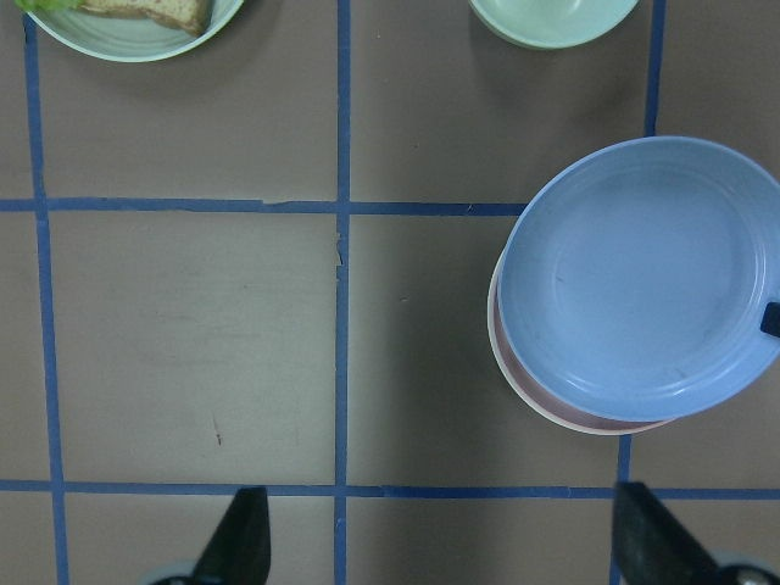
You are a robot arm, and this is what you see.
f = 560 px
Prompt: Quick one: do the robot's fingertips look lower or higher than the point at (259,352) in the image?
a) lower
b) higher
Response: a

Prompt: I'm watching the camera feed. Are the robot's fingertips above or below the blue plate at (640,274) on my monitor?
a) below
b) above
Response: a

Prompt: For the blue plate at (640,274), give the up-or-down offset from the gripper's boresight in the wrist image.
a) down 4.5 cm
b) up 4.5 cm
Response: b

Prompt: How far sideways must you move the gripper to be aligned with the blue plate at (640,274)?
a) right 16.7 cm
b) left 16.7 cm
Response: a

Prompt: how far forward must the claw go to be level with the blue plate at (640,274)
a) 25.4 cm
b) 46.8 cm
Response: a

